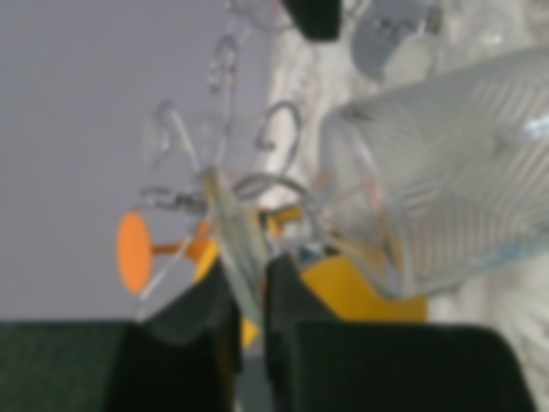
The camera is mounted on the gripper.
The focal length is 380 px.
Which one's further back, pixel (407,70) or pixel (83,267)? pixel (83,267)
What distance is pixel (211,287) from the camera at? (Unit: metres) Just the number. 0.10
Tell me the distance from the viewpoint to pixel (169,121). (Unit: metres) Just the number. 0.36
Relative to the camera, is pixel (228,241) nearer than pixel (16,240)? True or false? true
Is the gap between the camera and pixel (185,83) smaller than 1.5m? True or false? true
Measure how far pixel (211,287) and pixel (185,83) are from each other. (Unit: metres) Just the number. 0.69
